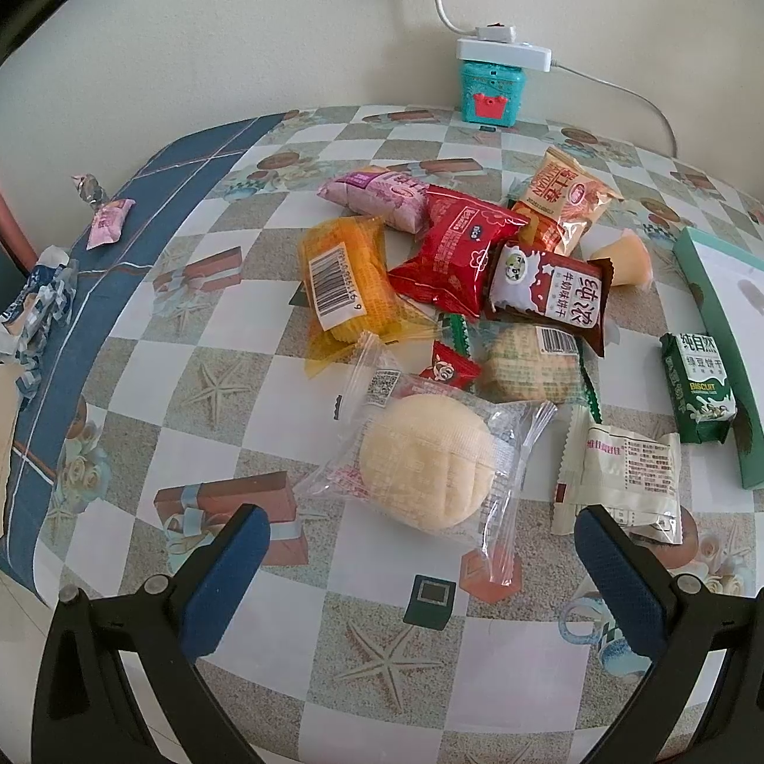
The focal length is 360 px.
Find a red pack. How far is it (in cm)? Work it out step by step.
Location: (449, 367)
Endpoints: (432, 360), (475, 379)
Apparent size = sqrt((475 - 432)^2 + (379 - 360)^2) = 47 px
True size ≈ 2.5 cm
Depth = focal length * true size / apparent size = 360 * 2.5 / 47 = 19.1 cm
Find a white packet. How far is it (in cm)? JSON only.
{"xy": [622, 471], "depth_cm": 15.7}
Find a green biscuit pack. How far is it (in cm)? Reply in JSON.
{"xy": [700, 391], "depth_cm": 16.8}
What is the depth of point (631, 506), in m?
0.149
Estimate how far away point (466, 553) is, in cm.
16.1
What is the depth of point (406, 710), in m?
0.124
